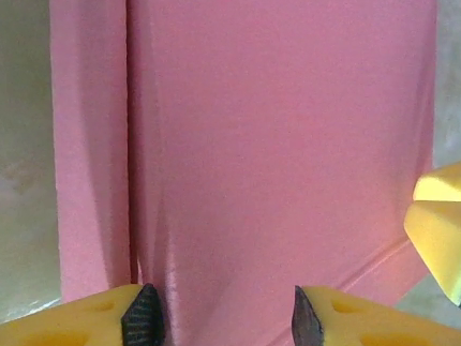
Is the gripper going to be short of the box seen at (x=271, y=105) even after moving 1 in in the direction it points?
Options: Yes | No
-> Yes
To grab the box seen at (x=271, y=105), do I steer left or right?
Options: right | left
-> right
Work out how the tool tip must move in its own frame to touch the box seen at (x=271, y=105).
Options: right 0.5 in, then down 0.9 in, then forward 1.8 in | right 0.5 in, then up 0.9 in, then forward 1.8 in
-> right 0.5 in, then up 0.9 in, then forward 1.8 in
